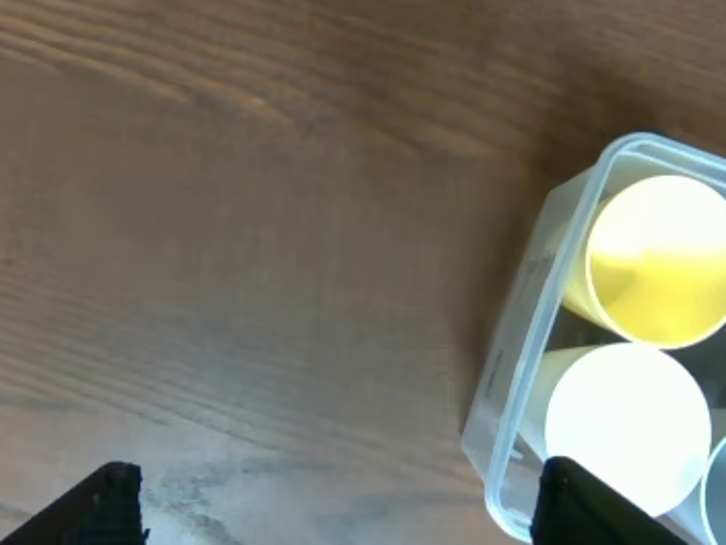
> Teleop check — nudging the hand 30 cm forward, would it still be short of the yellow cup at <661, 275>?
no
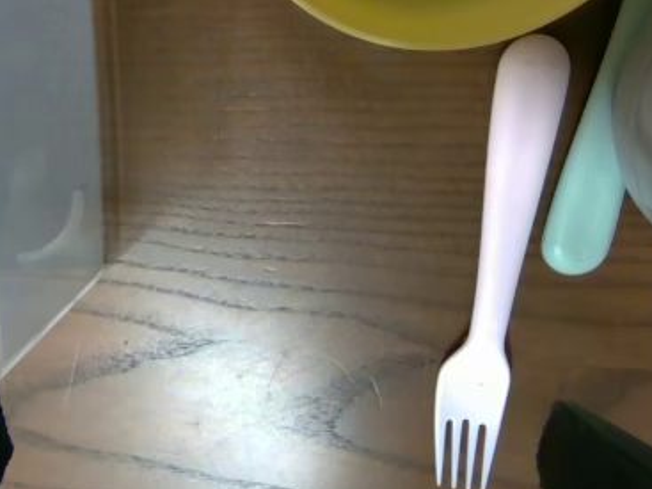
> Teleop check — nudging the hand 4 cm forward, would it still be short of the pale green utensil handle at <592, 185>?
yes
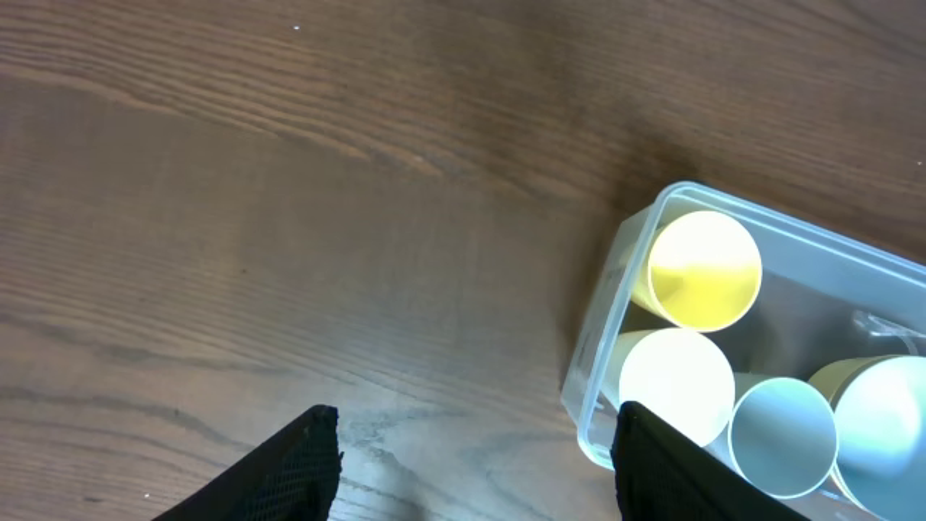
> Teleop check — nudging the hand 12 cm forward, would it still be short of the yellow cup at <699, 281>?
yes
